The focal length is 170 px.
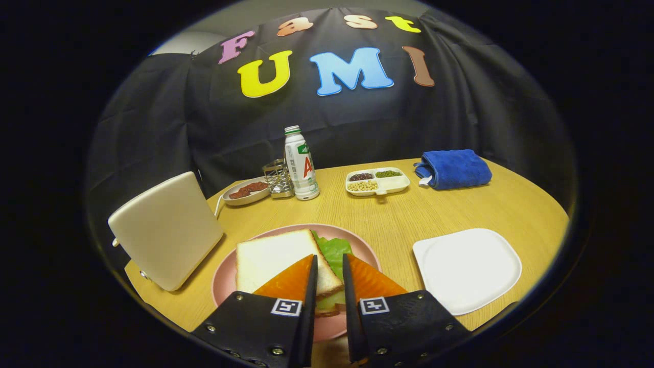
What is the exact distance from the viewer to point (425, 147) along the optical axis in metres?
0.673

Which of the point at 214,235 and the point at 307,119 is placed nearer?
the point at 214,235

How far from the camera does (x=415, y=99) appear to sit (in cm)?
58.8

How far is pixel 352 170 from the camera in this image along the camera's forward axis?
61.8 cm

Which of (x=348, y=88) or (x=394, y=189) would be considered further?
(x=348, y=88)

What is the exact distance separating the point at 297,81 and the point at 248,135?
410 mm

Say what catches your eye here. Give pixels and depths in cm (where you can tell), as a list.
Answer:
- round pink plate [225,286]: 15.8 cm
- green leafy lettuce [334,250]

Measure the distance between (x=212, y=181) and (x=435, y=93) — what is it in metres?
1.411

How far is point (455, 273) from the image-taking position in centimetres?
13.5

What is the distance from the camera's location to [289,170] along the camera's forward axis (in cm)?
42.0

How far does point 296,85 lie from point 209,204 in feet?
2.406

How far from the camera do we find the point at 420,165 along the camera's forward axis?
442 millimetres

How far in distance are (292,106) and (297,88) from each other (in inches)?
4.25

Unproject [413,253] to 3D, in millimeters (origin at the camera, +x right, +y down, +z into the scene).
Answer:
(116, 102, 202)

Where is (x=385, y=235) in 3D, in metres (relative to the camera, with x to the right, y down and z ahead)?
(0.089, 0.085, 0.255)

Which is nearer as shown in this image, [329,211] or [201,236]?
[201,236]

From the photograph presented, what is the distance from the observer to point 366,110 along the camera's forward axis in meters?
0.646

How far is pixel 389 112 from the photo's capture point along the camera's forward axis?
24.97 inches
